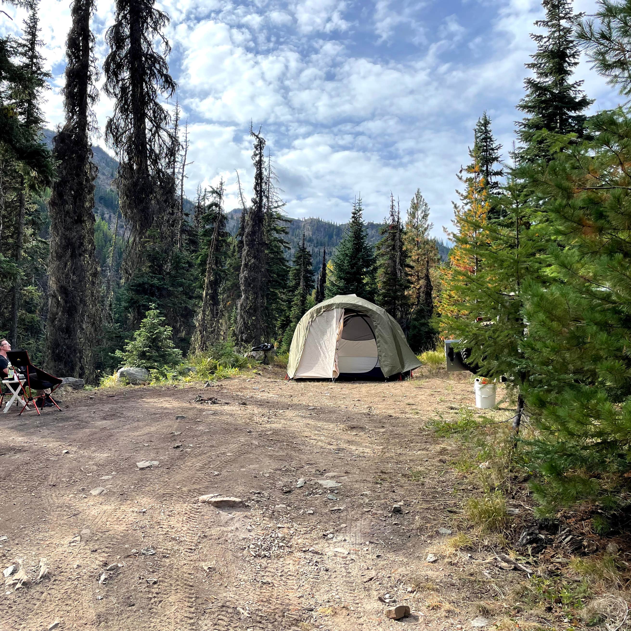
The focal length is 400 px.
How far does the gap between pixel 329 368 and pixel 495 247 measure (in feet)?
23.1

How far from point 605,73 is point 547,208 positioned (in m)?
1.16

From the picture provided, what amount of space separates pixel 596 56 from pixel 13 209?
850 inches

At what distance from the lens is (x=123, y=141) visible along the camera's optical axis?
13.5 metres

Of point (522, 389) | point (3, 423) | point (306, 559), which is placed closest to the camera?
point (306, 559)

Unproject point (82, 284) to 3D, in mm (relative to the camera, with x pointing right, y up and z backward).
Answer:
(-6516, 858, -11258)

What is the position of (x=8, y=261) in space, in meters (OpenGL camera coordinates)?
(-8.02, 1.40, -10.52)

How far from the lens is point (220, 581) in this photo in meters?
2.42

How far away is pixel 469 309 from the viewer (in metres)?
4.32

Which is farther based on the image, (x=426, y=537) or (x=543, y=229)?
(x=543, y=229)

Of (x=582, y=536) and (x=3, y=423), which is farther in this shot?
(x=3, y=423)

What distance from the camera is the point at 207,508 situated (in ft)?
10.6

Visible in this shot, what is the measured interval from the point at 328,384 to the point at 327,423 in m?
4.13

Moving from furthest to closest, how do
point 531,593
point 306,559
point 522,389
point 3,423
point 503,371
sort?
point 3,423, point 503,371, point 522,389, point 306,559, point 531,593

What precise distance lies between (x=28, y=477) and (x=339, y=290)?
22185 millimetres

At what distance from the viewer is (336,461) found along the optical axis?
14.7 feet

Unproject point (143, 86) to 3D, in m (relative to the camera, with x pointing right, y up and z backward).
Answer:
(-5.64, 7.51, -13.22)

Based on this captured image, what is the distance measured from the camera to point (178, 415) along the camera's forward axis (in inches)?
234

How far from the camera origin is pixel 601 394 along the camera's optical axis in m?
2.04

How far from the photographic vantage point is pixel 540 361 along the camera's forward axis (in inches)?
108

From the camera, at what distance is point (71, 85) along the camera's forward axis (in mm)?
11008

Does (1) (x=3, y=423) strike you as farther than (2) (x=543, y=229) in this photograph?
Yes

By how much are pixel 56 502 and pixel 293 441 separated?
2.58m
